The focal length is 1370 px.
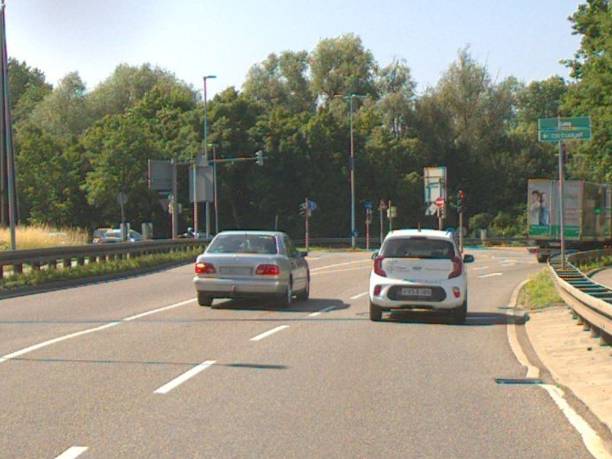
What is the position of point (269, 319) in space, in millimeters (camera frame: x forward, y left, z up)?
(22588, 595, -1410)

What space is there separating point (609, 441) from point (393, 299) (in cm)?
1228

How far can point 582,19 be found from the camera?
5935 cm

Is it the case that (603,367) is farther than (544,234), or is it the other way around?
(544,234)

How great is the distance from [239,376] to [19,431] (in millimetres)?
4127

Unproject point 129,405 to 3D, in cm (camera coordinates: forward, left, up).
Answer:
(1158, 149, -142)

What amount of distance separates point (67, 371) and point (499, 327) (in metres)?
8.66

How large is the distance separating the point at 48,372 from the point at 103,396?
2.08m

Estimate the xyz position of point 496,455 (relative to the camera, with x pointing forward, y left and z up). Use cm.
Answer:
(926, -129, -146)

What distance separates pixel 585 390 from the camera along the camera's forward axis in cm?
1240

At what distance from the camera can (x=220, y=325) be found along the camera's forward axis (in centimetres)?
2118

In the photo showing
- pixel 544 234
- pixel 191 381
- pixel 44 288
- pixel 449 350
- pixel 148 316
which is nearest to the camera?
pixel 191 381

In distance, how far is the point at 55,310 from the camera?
76.9 ft

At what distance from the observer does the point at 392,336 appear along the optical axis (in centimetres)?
1939

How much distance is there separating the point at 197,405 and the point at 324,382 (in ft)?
7.35

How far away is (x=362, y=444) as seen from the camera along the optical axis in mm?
9653

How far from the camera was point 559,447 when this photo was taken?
31.7ft

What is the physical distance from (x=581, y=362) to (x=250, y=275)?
35.6ft

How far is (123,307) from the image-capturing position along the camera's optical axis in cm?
2528

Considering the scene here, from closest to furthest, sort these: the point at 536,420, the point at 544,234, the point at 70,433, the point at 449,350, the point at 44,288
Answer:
the point at 70,433 → the point at 536,420 → the point at 449,350 → the point at 44,288 → the point at 544,234

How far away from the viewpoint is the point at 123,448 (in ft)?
30.9

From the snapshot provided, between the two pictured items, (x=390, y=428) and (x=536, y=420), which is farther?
(x=536, y=420)

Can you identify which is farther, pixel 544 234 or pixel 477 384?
pixel 544 234
